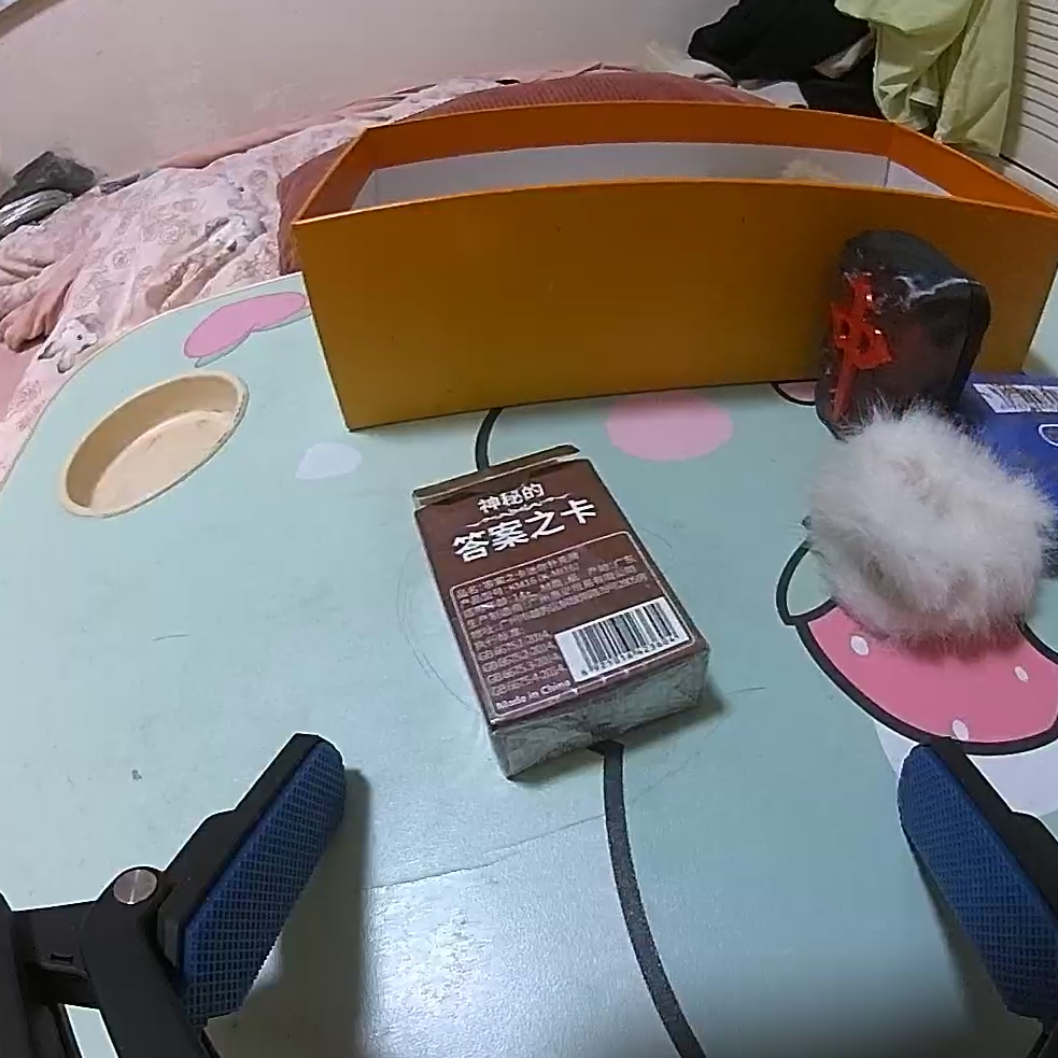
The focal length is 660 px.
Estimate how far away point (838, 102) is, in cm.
94.3
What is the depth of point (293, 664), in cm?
13.2
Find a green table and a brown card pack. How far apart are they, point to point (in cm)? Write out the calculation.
Green table: pixel (188, 652), depth ~ 13.3 cm
Brown card pack: pixel (561, 611), depth ~ 11.8 cm
Offset in the image plane ~ 9.3 cm
Depth offset = 13.3 - 11.8 = 1.5 cm
Total distance = sqrt(offset in the image plane**2 + depth offset**2) = sqrt(9.3**2 + 1.5**2) = 9.4 cm
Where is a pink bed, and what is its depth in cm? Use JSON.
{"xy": [115, 256], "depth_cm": 48.6}
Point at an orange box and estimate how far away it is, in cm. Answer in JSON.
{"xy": [675, 288], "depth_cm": 17.1}
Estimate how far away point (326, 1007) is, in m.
0.085
